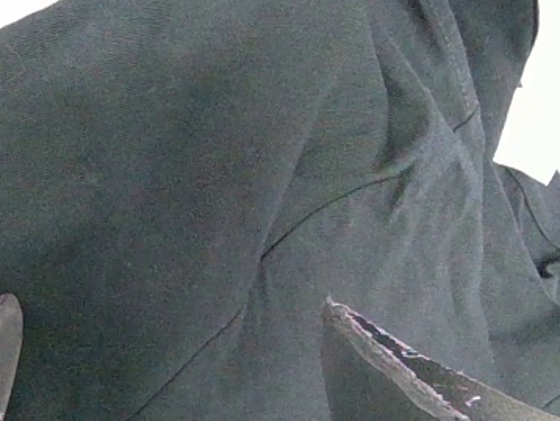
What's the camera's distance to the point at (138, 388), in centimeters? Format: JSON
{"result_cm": 16.9}
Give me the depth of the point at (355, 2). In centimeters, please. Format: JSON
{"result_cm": 19.7}
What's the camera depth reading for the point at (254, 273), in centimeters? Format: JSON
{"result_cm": 19.0}
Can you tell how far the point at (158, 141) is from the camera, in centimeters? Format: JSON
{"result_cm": 16.7}
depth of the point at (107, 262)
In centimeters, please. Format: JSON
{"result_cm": 16.1}
